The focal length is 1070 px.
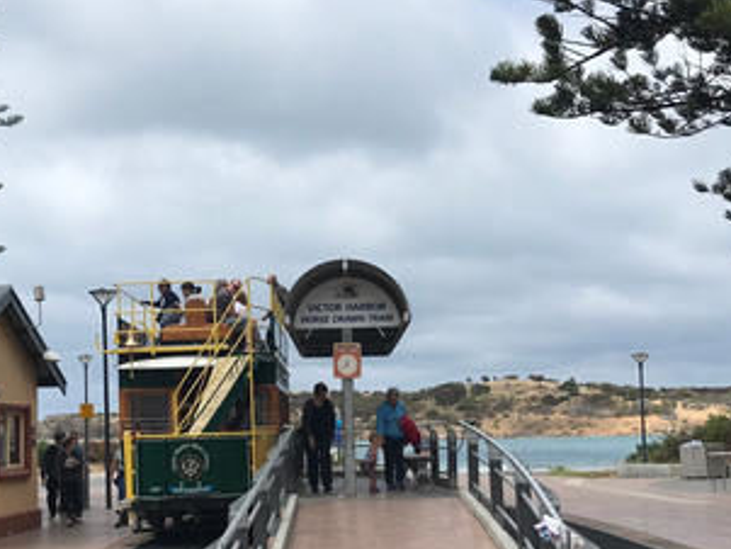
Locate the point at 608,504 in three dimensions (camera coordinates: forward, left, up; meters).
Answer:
(22.46, -5.10, -4.85)

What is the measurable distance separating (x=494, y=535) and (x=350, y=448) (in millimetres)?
4376

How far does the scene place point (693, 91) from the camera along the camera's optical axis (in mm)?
12837

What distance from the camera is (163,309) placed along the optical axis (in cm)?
1737

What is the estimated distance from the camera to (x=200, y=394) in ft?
54.1

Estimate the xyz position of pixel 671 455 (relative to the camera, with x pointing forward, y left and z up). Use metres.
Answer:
(40.10, -11.38, -6.80)

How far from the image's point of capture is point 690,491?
84.4 feet

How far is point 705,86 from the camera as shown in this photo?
12729 millimetres

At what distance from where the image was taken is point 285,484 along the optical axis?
1305 cm

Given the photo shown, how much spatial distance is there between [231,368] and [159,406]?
4.37ft

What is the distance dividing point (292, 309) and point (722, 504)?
10314mm

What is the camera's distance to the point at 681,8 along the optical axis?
12.5m

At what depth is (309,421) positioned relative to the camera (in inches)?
630

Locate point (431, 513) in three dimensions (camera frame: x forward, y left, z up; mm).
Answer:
(12900, -799, -2926)

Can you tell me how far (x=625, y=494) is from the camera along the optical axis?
25790 millimetres

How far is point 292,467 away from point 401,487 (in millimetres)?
2254
